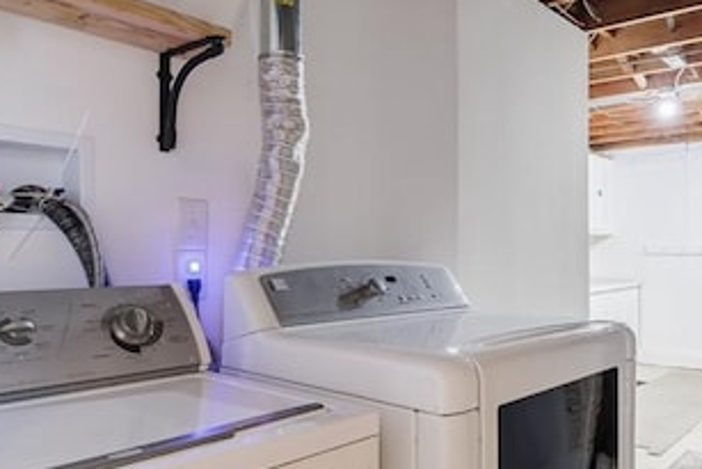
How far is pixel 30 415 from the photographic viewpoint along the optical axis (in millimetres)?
1126

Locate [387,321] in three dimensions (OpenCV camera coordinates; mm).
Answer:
(102, 223, 1609)

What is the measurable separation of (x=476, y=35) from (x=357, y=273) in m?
1.23

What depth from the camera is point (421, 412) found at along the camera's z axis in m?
1.03

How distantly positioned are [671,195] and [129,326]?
6.02m

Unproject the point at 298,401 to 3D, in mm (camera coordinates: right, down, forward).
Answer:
(-83, 294, 1133)

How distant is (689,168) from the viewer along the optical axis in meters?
5.90

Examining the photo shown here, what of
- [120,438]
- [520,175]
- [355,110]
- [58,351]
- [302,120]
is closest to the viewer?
[120,438]

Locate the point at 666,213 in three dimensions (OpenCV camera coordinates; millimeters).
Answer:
(3301, -225, 6075)

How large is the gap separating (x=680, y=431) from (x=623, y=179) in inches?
129

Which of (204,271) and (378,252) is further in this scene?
(378,252)

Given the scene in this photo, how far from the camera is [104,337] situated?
4.48ft

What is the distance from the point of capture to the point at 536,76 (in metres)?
2.78

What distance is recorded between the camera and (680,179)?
19.6 feet

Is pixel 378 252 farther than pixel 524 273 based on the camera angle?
No

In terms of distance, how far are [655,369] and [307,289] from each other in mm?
5500

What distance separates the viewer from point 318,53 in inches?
83.1

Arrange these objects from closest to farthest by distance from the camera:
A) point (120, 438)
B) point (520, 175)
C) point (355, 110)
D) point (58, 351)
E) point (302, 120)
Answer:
point (120, 438) → point (58, 351) → point (302, 120) → point (355, 110) → point (520, 175)

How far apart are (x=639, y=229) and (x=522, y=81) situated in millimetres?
4333

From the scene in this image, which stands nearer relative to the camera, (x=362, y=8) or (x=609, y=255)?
(x=362, y=8)

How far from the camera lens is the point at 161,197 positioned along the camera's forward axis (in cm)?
176

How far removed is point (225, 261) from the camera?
1887mm

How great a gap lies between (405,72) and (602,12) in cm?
144
